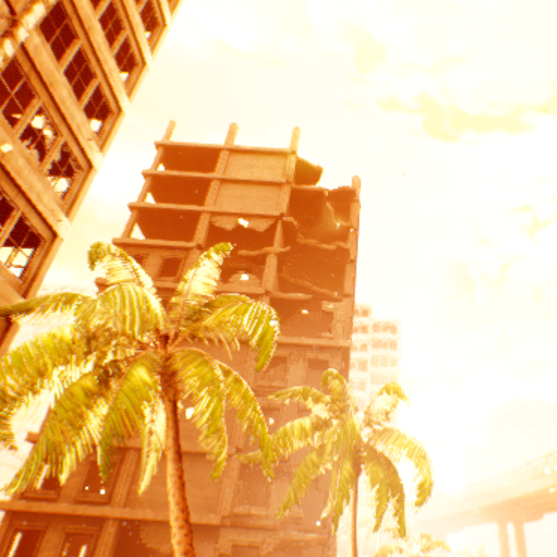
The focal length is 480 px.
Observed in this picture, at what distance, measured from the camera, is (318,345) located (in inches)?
1080

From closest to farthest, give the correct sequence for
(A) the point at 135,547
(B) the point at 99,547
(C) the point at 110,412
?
(C) the point at 110,412
(B) the point at 99,547
(A) the point at 135,547

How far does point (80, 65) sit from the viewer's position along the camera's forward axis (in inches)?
717

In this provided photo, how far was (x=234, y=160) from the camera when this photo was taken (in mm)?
36724

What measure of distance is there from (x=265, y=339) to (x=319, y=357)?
18.2 metres

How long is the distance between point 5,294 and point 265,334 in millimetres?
8292

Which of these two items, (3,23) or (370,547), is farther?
(370,547)

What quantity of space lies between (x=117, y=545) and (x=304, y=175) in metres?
26.5

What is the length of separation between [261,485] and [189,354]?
22807mm

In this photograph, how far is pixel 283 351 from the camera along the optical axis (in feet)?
90.9

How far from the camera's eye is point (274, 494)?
23.8m

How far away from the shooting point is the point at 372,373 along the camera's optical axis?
246ft

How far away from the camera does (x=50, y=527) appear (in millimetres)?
24519

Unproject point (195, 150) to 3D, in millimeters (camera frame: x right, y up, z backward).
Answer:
(-5950, 9786, -37737)

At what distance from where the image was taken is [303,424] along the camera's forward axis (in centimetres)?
1763

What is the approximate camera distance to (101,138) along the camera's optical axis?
719 inches

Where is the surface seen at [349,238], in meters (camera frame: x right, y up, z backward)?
(5.89, 3.17, -37.54)

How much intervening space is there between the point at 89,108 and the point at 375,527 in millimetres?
19330

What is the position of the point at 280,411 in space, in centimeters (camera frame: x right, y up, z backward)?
(35, -701, -2591)

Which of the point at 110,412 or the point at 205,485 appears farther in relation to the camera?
the point at 205,485

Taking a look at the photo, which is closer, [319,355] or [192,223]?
[319,355]

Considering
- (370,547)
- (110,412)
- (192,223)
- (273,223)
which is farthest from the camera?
(370,547)

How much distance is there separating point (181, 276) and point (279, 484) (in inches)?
551
